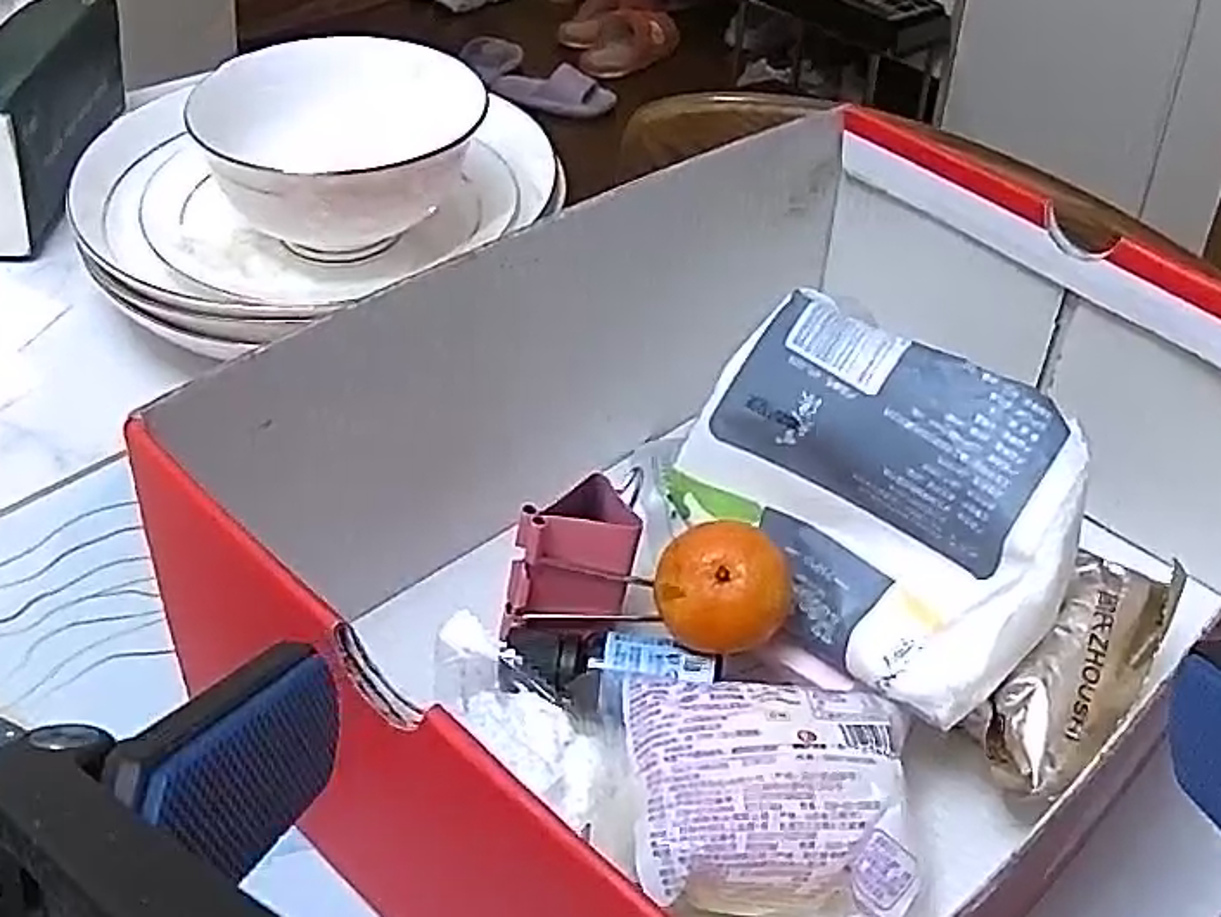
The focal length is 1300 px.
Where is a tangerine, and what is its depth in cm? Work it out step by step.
Position in the image: (723, 585)
Opposite edges: (655, 596), (792, 580)
Size in the image = √((792 - 655)² + (596 - 580)²) = 138 px
True size ≈ 3.6 cm
Depth = focal length × true size / size in the image = 1300 × 3.6 / 138 = 33.9 cm
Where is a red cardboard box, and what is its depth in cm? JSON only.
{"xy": [287, 577], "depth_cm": 23.9}
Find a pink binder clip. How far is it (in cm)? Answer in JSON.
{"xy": [576, 551], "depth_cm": 34.8}
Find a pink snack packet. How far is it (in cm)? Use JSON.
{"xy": [772, 793], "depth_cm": 28.4}
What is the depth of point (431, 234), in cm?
49.4
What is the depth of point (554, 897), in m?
0.209
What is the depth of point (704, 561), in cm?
33.4
